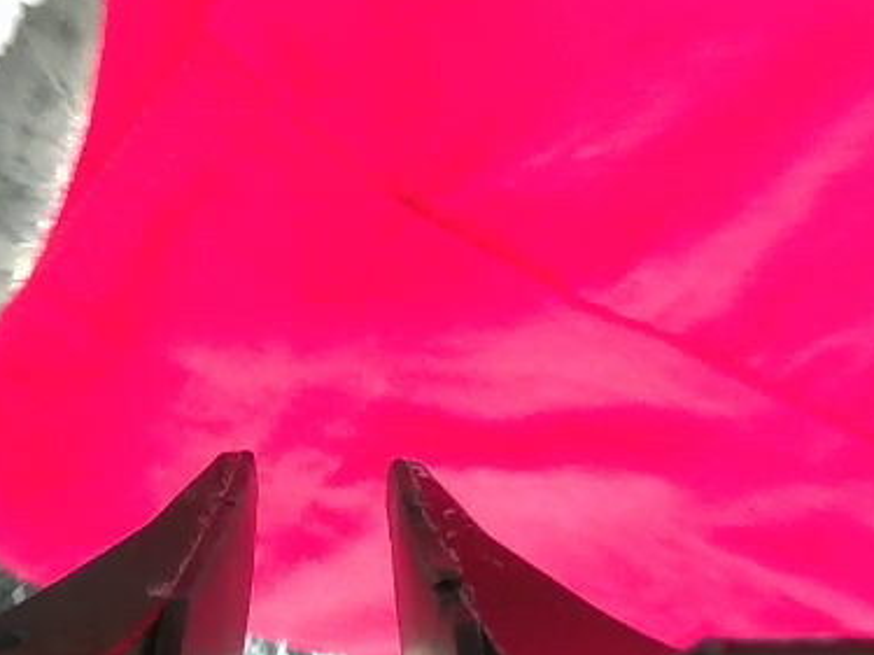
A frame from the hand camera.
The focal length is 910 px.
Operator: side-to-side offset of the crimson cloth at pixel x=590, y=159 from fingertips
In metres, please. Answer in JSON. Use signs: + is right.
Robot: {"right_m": 0.047}
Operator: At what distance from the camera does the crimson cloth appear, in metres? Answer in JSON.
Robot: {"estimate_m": 0.158}
